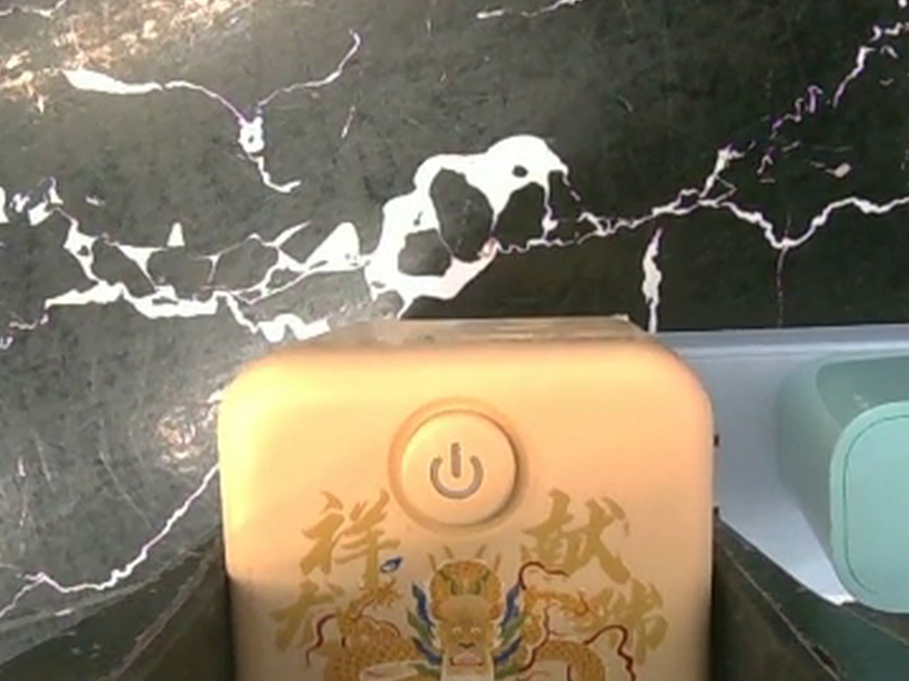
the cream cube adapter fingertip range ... 4.3 centimeters
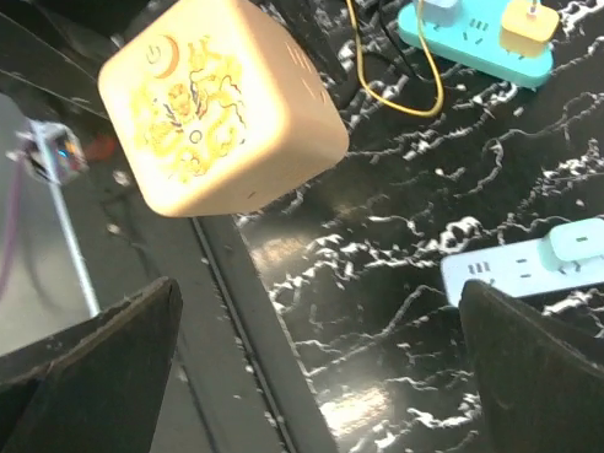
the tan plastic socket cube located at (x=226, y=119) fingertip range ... 5.7 centimeters
